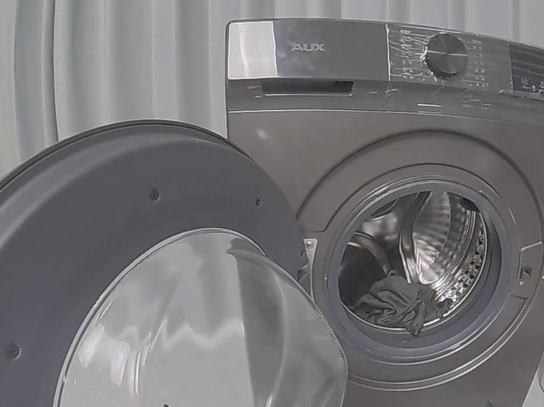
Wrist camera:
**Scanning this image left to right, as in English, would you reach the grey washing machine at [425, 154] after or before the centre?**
after

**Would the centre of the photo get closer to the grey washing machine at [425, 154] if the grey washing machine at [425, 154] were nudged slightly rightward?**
no

